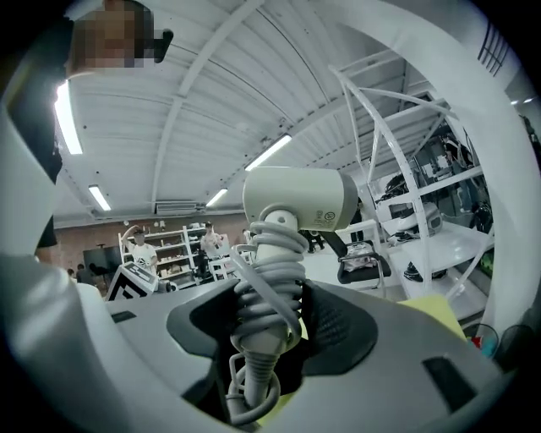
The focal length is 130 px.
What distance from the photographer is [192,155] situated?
2164 millimetres

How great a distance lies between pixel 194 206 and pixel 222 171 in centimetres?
188.7

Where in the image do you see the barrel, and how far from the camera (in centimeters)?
(300, 199), 12.6 centimeters

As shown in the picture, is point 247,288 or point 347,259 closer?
point 247,288

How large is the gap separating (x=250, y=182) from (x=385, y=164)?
1.76m

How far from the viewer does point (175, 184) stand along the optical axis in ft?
9.37

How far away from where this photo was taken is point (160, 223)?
3.18 metres

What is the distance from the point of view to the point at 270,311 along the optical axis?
83mm

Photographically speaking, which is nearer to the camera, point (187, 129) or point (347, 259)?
point (347, 259)

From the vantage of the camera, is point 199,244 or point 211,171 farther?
point 199,244

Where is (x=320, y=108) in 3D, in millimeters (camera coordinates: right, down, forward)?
(868, -1955, 1790)

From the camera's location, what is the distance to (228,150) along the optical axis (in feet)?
7.92

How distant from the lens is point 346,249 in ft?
4.32

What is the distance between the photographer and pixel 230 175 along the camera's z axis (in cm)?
343.1

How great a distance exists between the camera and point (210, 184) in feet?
11.72

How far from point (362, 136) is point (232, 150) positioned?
7.646 feet

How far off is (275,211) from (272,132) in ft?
8.88

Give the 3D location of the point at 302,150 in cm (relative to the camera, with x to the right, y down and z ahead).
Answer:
(80.1, -181.4, 312.2)
